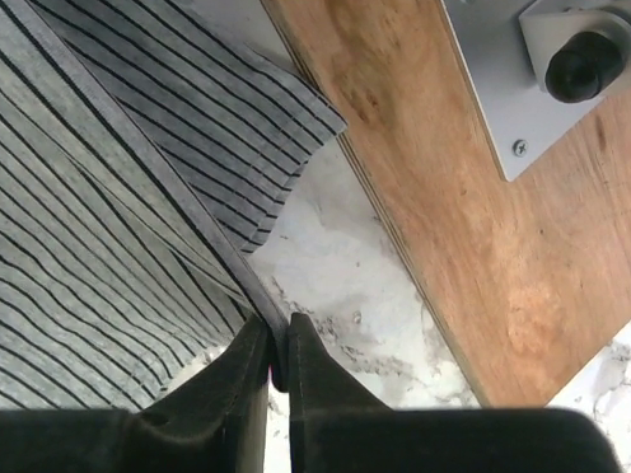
Estimate the true distance between pixel column 186, row 14 and pixel column 610, row 363.
about 0.38 meters

Compute the depth of pixel column 186, row 14 in camera coordinates.
about 0.16 meters

What's the length of the vector from pixel column 602, row 127 to pixel column 252, row 8?
about 0.19 meters

